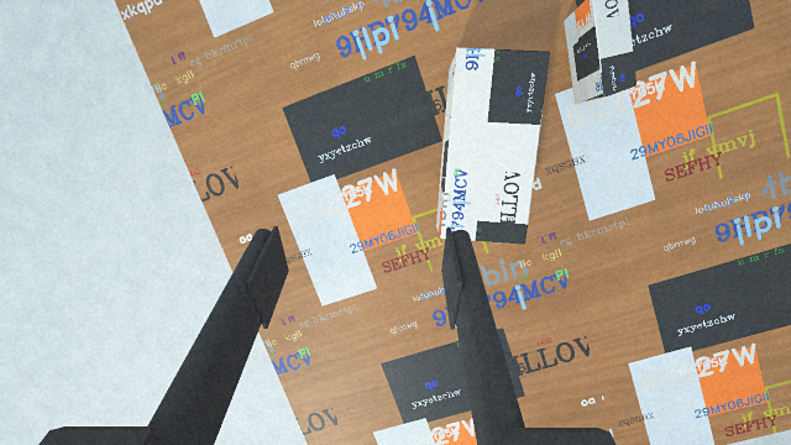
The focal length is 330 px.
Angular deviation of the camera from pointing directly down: 10 deg
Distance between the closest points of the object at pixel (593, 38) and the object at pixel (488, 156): 3.0cm
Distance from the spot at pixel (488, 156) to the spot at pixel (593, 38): 9.2cm
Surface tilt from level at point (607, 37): 0 deg
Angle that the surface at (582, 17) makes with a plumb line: 0 deg
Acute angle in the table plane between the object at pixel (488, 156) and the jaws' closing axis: 87 deg
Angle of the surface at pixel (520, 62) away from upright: 90 deg
